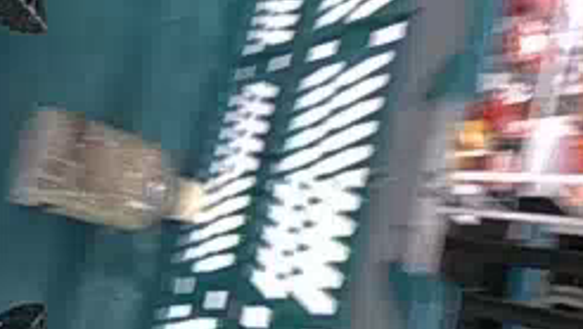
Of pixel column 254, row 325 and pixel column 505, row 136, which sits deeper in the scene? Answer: Farther: pixel column 505, row 136
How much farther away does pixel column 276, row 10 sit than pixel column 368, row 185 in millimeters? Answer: Approximately 135 millimeters.
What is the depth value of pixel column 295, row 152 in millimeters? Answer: The depth is 318 millimeters.
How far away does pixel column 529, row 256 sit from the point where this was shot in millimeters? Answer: The depth is 1222 millimeters.
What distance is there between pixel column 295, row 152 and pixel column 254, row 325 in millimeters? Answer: Straight line: 105 millimeters.
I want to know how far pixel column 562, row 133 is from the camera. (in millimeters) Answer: Maybe 1207 millimeters.
